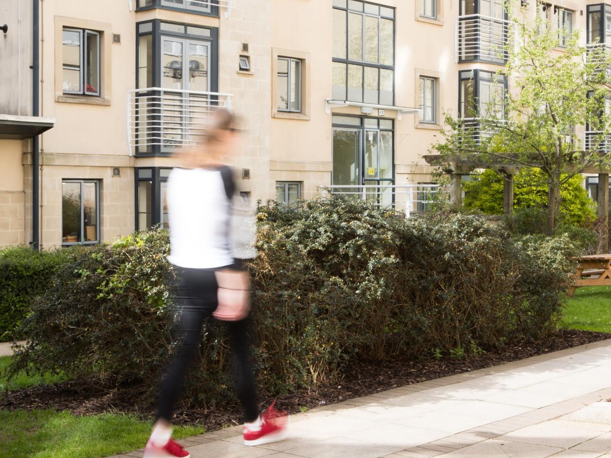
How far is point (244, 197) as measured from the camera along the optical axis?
20.2ft

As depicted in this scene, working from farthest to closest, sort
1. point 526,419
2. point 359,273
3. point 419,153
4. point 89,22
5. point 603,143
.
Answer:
1. point 603,143
2. point 419,153
3. point 89,22
4. point 359,273
5. point 526,419

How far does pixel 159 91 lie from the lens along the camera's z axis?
68.4ft

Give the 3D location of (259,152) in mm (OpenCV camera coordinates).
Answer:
(-1179, -1950, 23246)

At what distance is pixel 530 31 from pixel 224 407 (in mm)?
18691

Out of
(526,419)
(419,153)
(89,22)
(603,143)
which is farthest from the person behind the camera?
(603,143)

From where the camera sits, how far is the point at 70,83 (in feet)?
65.6

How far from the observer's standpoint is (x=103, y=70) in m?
20.5

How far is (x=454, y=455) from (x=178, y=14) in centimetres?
1707

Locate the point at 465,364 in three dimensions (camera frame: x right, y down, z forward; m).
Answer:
(1.68, 1.42, 9.54)

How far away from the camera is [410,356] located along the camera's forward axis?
9.67 metres

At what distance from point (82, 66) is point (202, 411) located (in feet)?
48.2

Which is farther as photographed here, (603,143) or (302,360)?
(603,143)

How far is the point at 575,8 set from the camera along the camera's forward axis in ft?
112

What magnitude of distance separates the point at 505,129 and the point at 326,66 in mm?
5450

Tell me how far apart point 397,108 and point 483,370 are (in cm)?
1829

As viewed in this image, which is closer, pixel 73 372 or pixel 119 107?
pixel 73 372

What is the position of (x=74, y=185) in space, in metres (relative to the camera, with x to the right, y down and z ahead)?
(-5.12, -0.96, 20.16)

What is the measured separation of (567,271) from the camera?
1146 cm

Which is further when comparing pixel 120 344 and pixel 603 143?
pixel 603 143

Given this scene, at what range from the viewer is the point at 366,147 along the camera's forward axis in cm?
2690

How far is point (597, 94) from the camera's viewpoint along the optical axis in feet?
72.6

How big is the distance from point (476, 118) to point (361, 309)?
17280 mm
